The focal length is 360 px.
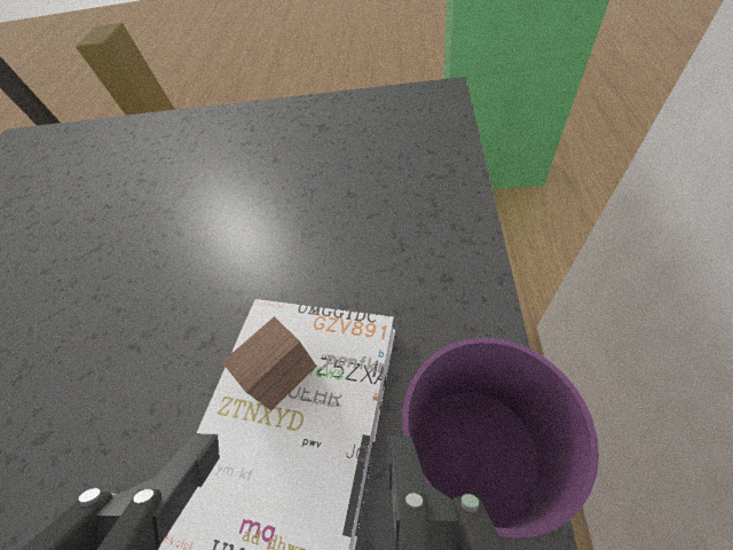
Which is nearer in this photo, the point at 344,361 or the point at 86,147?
the point at 344,361

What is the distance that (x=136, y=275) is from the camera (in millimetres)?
399

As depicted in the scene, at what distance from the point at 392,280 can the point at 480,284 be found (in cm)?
8.3

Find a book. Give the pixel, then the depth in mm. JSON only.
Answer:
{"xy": [294, 444], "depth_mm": 254}

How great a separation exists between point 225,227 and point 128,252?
11.6 centimetres

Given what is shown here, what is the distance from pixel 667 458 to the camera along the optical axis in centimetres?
60.9

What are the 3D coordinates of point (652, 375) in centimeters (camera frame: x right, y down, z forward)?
(50.7, 17.8, 63.7)

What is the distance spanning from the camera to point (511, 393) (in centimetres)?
24.7

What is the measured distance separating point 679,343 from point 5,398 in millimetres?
862

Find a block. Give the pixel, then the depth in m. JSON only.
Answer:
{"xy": [269, 363], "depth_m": 0.239}

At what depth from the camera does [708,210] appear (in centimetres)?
50.1

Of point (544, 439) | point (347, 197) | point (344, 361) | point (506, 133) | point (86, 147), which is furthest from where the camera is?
point (506, 133)

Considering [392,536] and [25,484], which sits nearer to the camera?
[392,536]

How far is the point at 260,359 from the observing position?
24.2 cm

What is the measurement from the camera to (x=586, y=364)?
88.1cm

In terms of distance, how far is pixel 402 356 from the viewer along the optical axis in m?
0.31

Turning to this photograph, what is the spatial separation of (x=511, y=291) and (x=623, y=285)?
53.9 cm

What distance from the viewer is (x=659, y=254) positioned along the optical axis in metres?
0.60

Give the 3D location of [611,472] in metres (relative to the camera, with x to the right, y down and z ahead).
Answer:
(0.539, 0.436, 0.792)

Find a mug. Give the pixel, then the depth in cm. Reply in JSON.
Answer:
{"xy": [503, 433], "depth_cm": 25.9}
